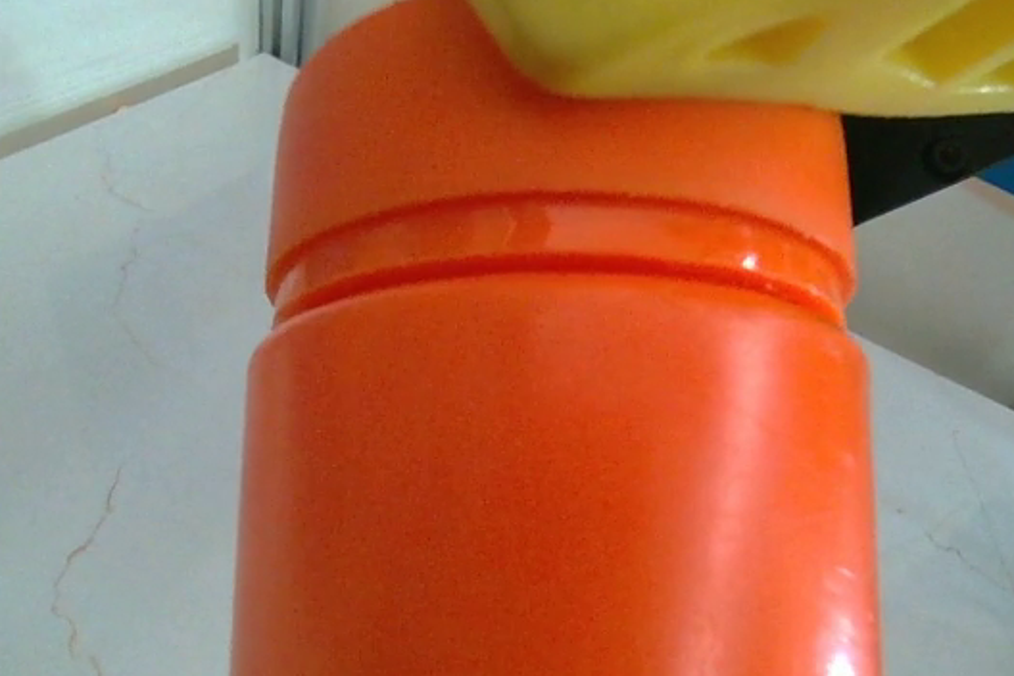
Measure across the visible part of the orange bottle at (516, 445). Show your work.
Real size ≈ 5.2 cm
Opposite edges: (246, 445), (870, 445)
Size in the image = 870 - 246 = 624 px
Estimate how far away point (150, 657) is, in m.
0.289
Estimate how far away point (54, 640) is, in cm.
28.3
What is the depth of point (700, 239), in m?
0.055
